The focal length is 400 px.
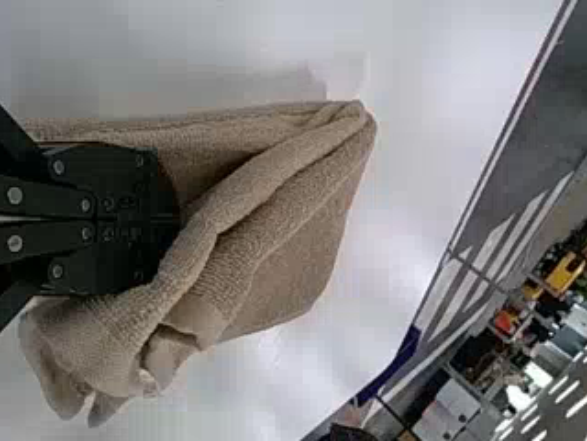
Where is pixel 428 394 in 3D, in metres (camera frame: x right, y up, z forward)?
(3.049, -3.921, 8.812)

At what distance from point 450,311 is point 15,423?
592.0cm

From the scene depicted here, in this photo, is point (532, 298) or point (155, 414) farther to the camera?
point (532, 298)

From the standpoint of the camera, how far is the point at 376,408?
621.1cm

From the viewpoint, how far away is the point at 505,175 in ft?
11.897

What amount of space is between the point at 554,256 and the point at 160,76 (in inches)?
404.59

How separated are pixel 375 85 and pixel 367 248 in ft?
0.713

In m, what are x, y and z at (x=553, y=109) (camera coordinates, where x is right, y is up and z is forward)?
(2.354, 1.007, 3.462)

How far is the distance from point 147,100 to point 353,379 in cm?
69.4

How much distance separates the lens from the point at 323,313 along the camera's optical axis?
501mm

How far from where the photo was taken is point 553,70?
2947mm

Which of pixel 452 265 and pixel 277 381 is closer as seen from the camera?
pixel 277 381

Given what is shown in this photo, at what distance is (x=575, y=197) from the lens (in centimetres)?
691.7

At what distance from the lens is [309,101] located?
274 mm

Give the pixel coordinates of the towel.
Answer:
(290, 248)

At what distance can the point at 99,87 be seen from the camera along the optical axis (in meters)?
0.191

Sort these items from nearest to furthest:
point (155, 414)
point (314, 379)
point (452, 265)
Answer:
point (155, 414)
point (314, 379)
point (452, 265)

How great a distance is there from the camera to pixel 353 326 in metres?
0.593
